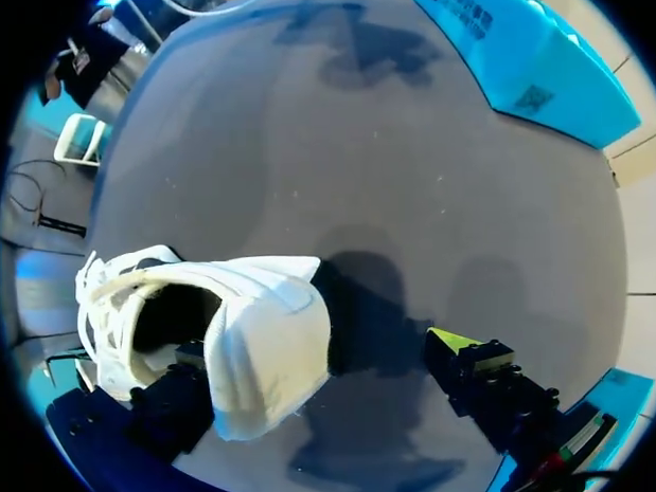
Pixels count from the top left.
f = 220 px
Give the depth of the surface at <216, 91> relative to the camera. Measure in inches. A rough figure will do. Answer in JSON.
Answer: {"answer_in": 8}
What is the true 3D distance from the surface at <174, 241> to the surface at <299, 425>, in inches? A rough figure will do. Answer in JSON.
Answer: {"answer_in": 8}
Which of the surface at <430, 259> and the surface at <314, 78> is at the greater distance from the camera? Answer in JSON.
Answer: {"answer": "surface at <314, 78>"}
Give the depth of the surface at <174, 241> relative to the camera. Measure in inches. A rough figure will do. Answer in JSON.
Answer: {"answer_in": 7}
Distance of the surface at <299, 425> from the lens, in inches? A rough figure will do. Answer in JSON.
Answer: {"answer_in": 6}
